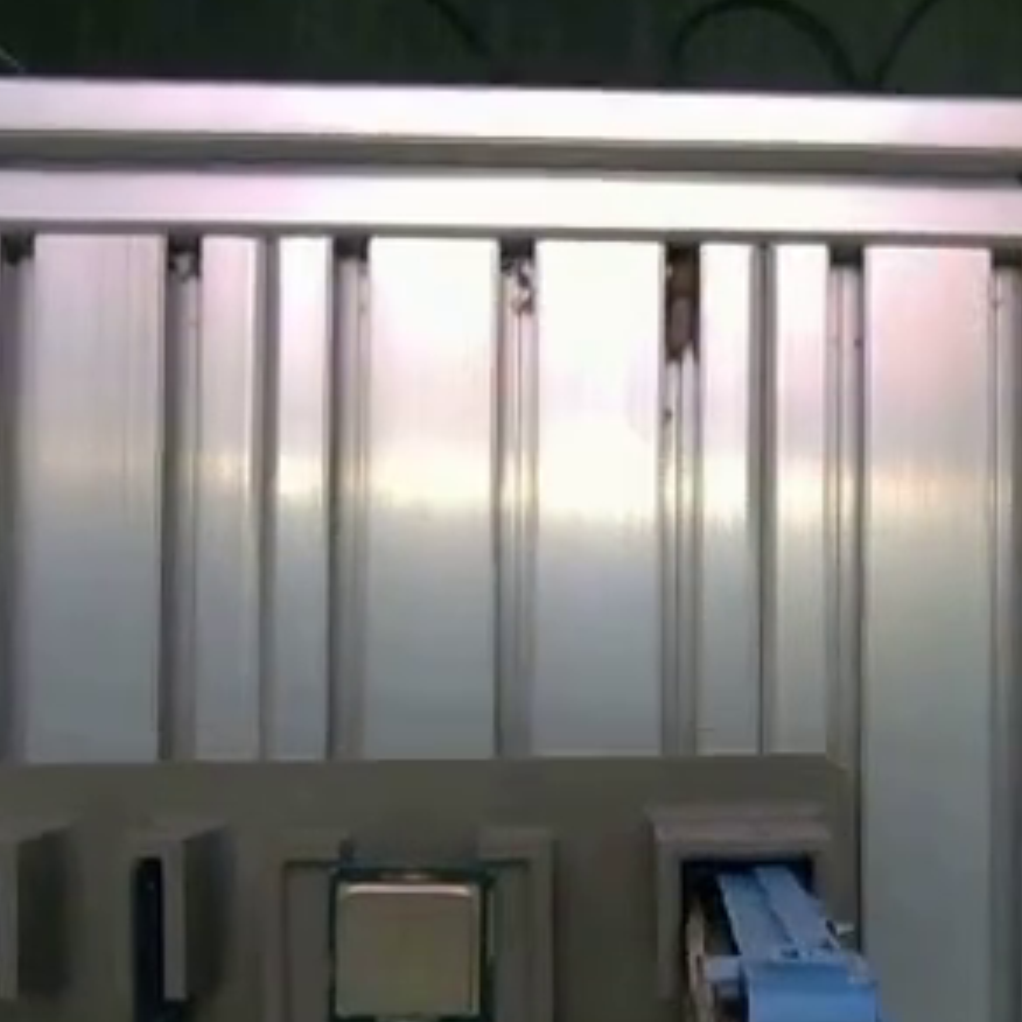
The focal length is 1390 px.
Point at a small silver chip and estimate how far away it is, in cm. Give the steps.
Location: (407, 936)
Endpoints: (334, 952), (481, 952)
Size in the image = 481 − 334 = 147 px
Real size ≈ 3.3 cm
Distance from the camera = focal length × real size / size in the image = 1390 × 3.3 / 147 = 31.2 cm
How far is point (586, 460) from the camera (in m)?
0.336
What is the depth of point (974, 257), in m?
0.341
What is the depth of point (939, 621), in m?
0.339
